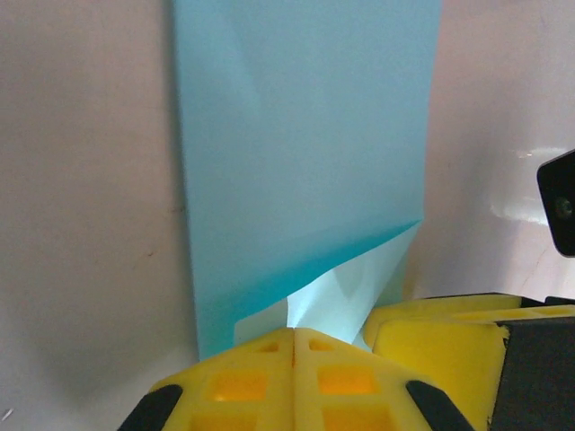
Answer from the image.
How far away from the viewer does the spot at (497, 187) sit? In inches, please.
Approximately 7.5 inches
Which object has the greater depth, the spot at (243, 373) or the spot at (286, 325)?
The spot at (286, 325)
Depth comparison between the spot at (151, 79) and the spot at (424, 329): which is farther?
The spot at (424, 329)
How far are the spot at (151, 79) and the spot at (424, 329) from each other? In inches, please.
Approximately 3.9 inches
Distance from the spot at (286, 325) to the spot at (185, 168)? In inches, please.
Approximately 1.8 inches
How far away from the viewer does the spot at (185, 168) sit? In inches, please.
Approximately 3.2 inches
